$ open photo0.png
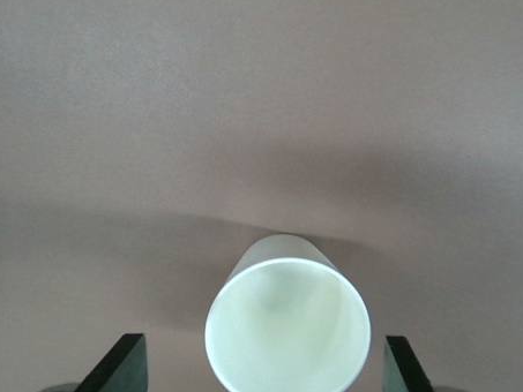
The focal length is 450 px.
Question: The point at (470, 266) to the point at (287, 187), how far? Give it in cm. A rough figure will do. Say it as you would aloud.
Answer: Thirteen centimetres.

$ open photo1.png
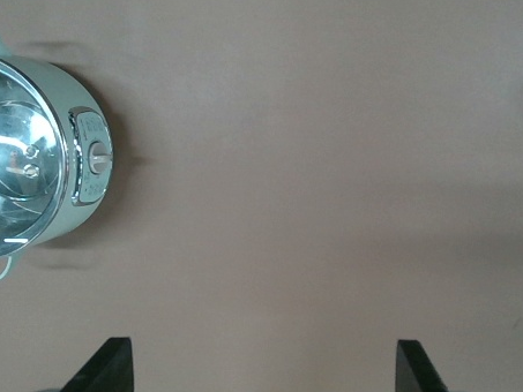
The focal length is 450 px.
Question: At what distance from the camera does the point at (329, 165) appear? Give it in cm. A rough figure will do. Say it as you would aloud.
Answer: Sixty-two centimetres.

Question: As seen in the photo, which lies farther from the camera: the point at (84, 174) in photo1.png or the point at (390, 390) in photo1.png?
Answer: The point at (390, 390) in photo1.png.

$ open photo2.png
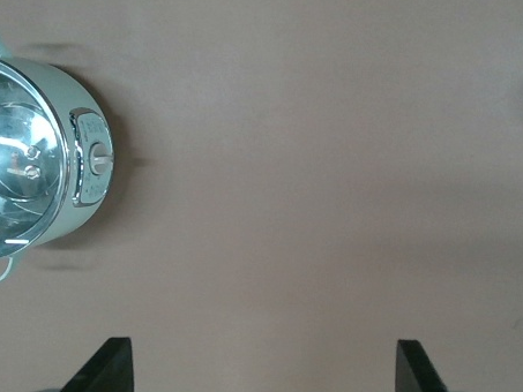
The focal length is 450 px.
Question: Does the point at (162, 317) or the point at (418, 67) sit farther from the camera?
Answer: The point at (162, 317).

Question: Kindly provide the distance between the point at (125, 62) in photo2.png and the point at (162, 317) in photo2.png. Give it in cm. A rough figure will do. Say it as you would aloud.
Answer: Thirty-eight centimetres.

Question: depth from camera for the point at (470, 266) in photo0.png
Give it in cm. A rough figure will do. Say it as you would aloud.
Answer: Twenty-nine centimetres.

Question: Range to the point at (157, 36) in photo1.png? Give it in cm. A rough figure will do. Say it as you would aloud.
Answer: Sixty-two centimetres.

